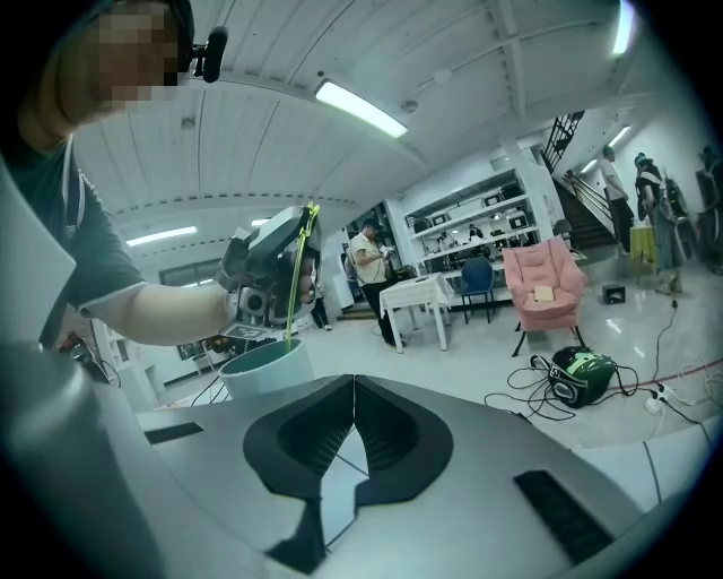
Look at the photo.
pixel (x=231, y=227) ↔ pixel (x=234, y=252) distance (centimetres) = 435
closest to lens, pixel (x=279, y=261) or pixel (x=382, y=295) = pixel (x=279, y=261)
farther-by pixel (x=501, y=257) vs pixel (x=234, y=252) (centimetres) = 277
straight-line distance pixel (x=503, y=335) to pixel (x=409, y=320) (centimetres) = 165
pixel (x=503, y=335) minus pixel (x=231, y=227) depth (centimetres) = -180
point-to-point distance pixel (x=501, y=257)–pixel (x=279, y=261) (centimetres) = 422
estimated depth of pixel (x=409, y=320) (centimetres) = 300
